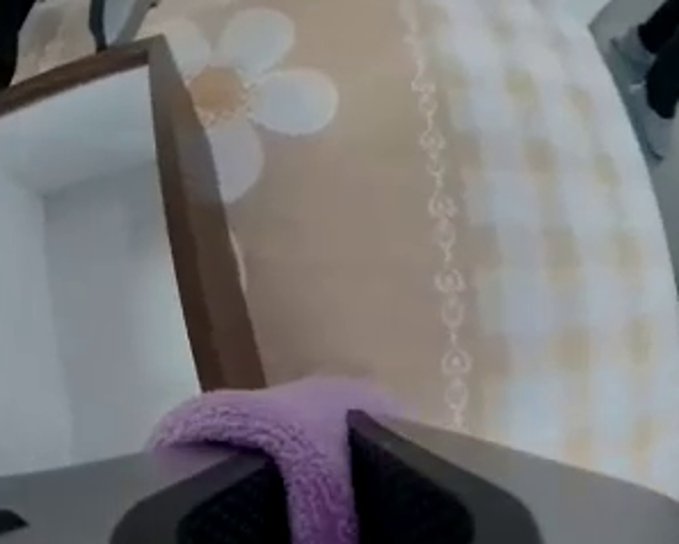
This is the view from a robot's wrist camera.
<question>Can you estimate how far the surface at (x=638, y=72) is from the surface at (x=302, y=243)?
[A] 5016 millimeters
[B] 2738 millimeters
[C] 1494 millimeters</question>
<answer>C</answer>
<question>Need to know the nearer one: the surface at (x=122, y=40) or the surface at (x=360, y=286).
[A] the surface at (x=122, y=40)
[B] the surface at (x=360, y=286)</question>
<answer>A</answer>
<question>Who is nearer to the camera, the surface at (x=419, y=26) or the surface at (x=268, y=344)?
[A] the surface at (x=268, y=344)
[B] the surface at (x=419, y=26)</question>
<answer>A</answer>
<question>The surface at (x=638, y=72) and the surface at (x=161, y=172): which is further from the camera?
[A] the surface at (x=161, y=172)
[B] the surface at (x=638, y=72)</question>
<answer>B</answer>
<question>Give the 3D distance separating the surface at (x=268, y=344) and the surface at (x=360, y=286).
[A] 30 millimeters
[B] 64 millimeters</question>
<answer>B</answer>
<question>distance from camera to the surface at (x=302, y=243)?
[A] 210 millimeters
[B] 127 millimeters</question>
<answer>A</answer>
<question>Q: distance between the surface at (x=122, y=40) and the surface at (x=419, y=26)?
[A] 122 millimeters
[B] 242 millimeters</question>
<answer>B</answer>
